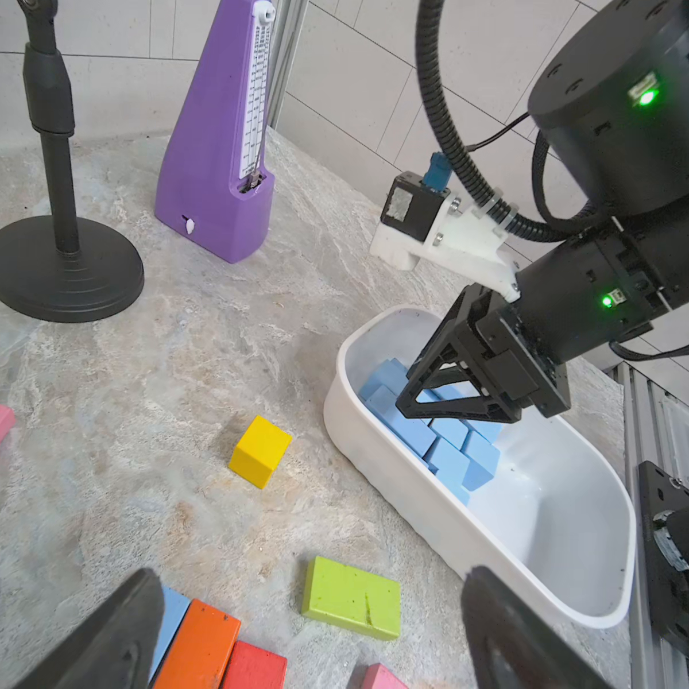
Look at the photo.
Relative to where the hand is now, is the orange brick at x=199, y=646 left or right?

left

what's the forward distance to the orange brick at x=199, y=646 from the fingertips along the tool axis
(Unit: millimeters)

48

Please report the up or down distance, in the wrist camera image, between the gripper's pointing line and the orange brick at x=199, y=646. (Unit: millimeters) Count up as positive.

-115

